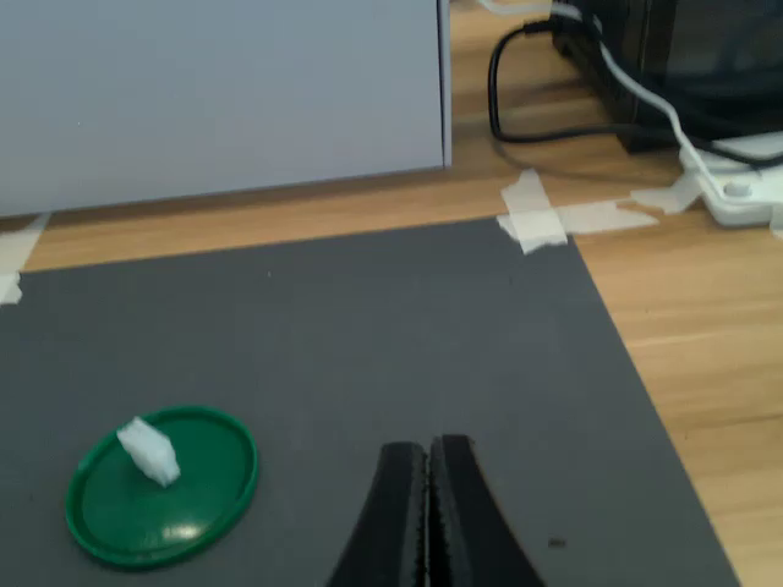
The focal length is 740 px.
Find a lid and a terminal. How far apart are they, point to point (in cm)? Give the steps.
Lid: pixel (196, 502), depth ≈ 34.3 cm
Terminal: pixel (149, 449), depth ≈ 34.8 cm
Difference in the image plane ≈ 3.3 cm
Depth difference = 34.8 - 34.3 = 0.5 cm
Total distance = sqrt(difference in the image plane^2 + depth difference^2) = sqrt(3.3^2 + 0.5^2) = 3.3 cm
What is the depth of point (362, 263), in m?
0.484
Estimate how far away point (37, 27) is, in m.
0.475
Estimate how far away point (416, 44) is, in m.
0.504
